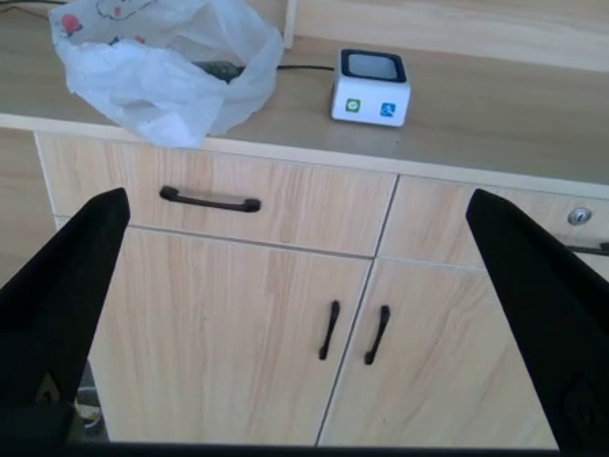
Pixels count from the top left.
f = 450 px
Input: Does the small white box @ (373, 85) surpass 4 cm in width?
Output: Yes
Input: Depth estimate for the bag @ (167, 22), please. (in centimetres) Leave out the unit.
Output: 67.1
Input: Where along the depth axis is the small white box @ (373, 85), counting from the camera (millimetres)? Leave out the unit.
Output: 549
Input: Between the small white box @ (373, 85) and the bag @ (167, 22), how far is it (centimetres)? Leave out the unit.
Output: 33.3
